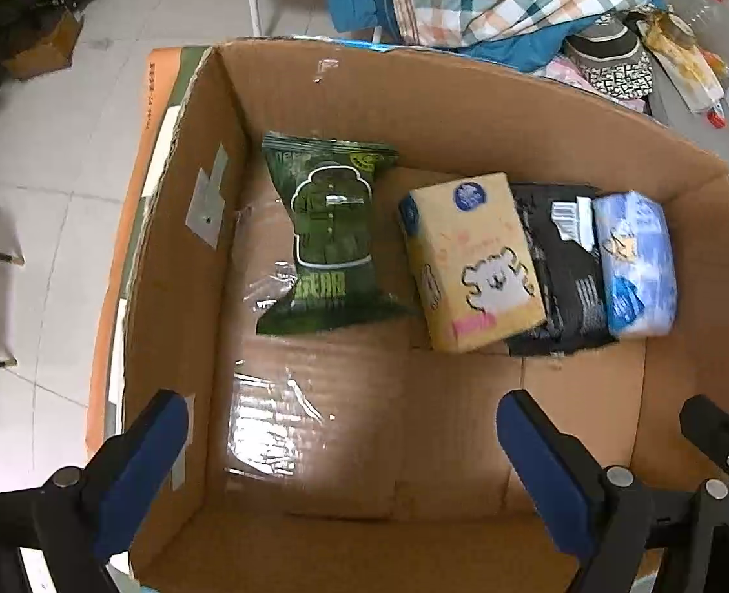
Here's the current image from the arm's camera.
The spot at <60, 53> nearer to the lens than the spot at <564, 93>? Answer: No.
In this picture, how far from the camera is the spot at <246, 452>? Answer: It's about 228 mm away.
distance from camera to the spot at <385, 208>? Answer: I'd say 250 mm.
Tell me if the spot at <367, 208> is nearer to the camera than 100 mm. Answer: No.
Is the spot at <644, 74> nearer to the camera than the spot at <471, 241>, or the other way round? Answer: Pretty sure it's the spot at <471, 241>.
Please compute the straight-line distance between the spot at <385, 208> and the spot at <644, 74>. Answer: They're about 900 mm apart.
